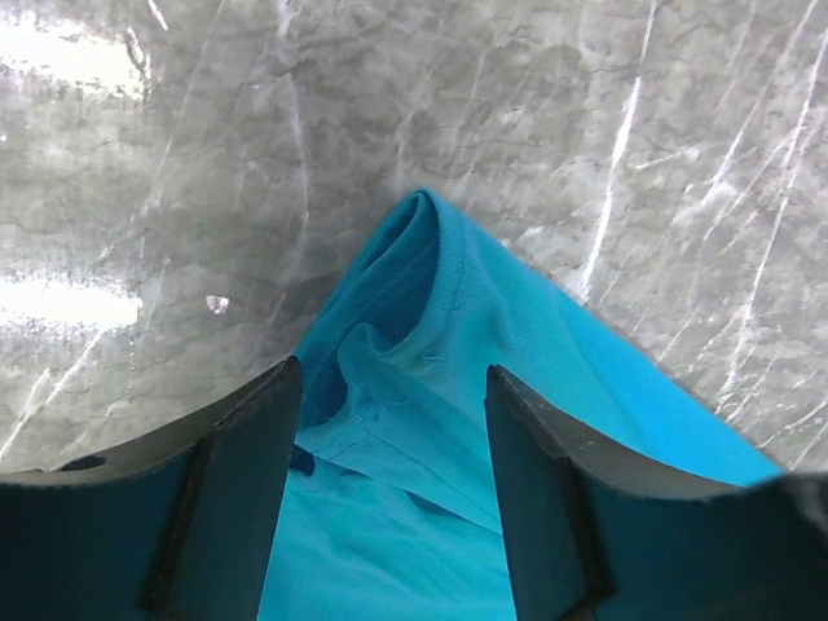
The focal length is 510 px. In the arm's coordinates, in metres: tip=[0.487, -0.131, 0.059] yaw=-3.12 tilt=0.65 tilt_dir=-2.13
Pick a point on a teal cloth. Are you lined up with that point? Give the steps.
Teal cloth: pixel (390, 533)
Where the gripper would land if lowered straight down: (364, 339)
Gap right in the picture: about 0.012 m
Gap up in the picture: about -0.099 m
Picture right, in the arm's axes = (cos(yaw), sin(yaw)) = (cos(-3.12), sin(-3.12)) = (-1.000, -0.022)
Picture up, in the arm's axes = (-sin(yaw), cos(yaw)) = (0.022, -1.000)
Move = gap right * picture right + gap up * picture up = 0.012 * (-1.000, -0.022) + (-0.099) * (0.022, -1.000) = (-0.014, 0.099) m
Goal = tip + move = (0.487, -0.131) + (-0.014, 0.099) = (0.473, -0.032) m
Length of the move = sqrt((-0.014)^2 + 0.099^2) = 0.100 m
Lined up (within 0.02 m)? 0.100 >= 0.02, so no
